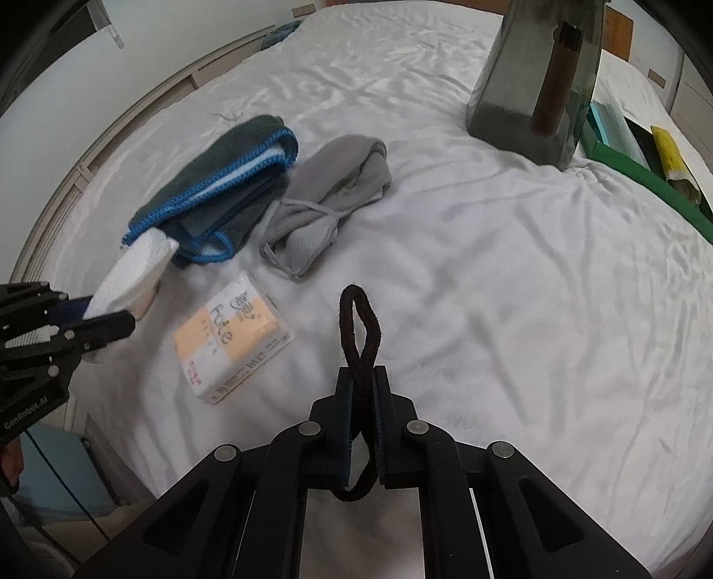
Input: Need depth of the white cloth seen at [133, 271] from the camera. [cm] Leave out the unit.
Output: 13.3
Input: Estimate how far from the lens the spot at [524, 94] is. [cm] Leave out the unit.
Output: 15.0
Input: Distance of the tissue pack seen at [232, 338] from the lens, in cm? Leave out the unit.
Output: 14.4
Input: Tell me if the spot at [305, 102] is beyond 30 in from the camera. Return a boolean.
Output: false
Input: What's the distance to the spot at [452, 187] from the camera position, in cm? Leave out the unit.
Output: 19.0
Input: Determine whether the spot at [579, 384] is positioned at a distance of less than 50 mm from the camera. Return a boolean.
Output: false
